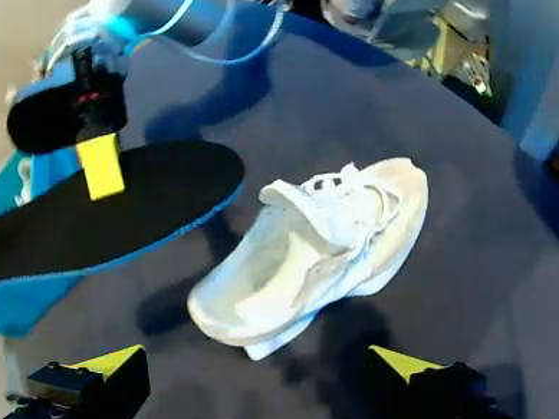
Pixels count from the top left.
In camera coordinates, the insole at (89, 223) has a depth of 14.6 centimeters.
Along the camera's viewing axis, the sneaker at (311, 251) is 24.7 centimeters out.
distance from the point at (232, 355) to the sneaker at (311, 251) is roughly 17.7 centimeters
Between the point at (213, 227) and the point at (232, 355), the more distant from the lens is the point at (213, 227).
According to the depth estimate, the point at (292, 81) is 51.2 centimeters from the camera.
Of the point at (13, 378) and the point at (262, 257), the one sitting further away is the point at (13, 378).
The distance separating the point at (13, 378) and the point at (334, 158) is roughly 77.7 centimeters.
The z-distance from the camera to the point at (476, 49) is 143.2 centimeters.
